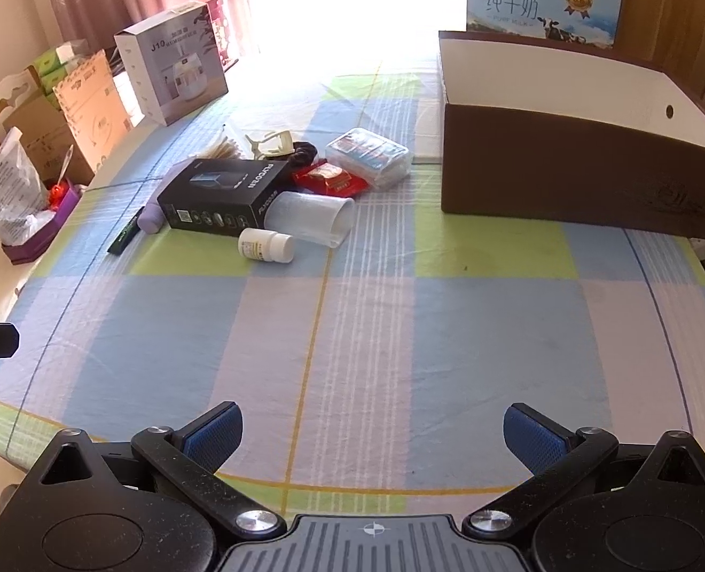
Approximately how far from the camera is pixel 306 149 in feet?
1.431

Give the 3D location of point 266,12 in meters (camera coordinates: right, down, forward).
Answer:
(-0.370, -1.140, 1.347)

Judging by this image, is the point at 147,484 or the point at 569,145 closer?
the point at 147,484

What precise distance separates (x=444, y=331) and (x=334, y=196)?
182 millimetres

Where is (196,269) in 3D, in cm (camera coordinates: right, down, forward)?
(-15.1, -1.7, 36.9)

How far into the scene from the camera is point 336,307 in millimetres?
321

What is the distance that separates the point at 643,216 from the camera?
327 mm

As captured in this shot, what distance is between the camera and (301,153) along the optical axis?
427mm

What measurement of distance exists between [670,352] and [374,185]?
1.077 ft

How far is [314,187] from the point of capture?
41.5cm

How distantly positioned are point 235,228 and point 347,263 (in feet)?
0.395

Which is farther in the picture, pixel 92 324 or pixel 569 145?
pixel 92 324

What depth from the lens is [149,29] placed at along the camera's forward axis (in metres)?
0.464

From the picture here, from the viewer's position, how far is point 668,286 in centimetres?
29.4

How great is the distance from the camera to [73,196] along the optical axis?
38.04 inches

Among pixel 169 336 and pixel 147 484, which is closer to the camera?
pixel 147 484

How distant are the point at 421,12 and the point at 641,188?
1.651 metres

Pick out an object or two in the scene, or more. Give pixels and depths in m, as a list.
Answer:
- brown box (582,181): 0.315 m
- checked cloth (374,325): 0.306 m
